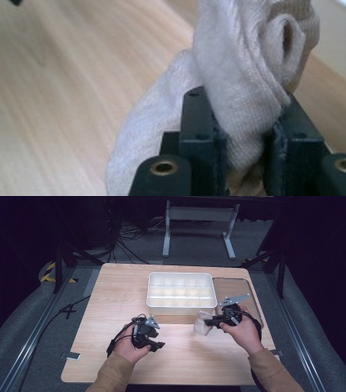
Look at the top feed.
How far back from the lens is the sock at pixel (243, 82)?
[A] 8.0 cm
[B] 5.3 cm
A
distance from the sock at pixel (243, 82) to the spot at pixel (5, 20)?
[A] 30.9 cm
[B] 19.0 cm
A
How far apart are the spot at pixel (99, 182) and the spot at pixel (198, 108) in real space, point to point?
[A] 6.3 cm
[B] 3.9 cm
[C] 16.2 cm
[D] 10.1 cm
C
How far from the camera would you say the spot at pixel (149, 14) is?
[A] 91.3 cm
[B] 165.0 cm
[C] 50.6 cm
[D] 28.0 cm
D
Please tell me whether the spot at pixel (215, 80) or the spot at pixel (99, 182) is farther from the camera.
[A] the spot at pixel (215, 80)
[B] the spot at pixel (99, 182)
B
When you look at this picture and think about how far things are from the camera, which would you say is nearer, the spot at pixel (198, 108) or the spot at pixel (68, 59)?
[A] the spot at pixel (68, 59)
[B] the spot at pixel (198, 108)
B
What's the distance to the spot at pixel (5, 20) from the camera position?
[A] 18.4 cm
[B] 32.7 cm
B
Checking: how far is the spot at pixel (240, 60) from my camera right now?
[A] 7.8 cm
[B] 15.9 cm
A
